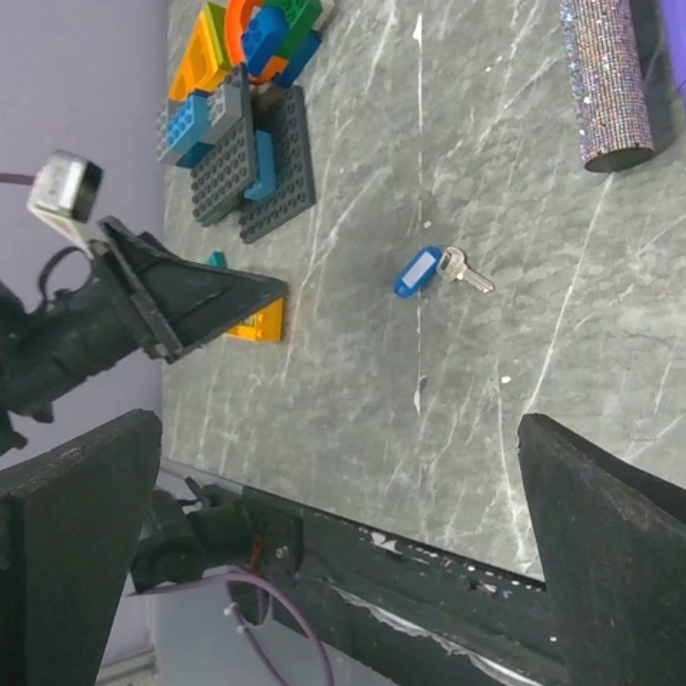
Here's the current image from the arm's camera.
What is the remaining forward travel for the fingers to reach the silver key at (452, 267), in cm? Approximately 26.6cm.
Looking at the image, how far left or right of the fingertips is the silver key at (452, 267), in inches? For the silver key at (452, 267): 3.0in right.
